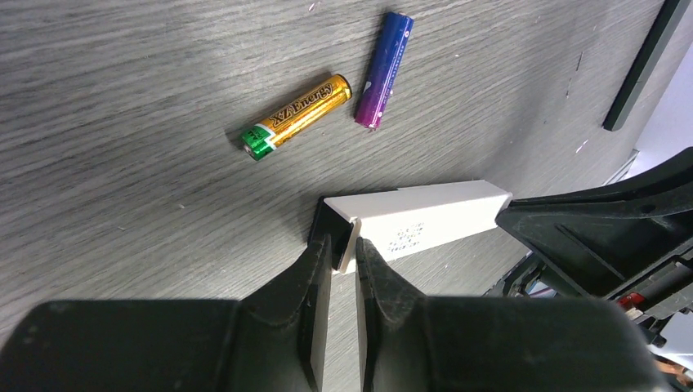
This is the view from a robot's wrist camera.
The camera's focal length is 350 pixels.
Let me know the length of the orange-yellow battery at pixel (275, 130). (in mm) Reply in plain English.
A ruler laid along the orange-yellow battery at pixel (275, 130) would read about 43 mm.
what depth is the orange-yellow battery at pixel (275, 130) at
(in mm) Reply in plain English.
In this image, the depth of the orange-yellow battery at pixel (275, 130) is roughly 116 mm.
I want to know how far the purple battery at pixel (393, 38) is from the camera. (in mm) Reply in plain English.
Seen from the camera, the purple battery at pixel (393, 38) lies at a depth of 130 mm.
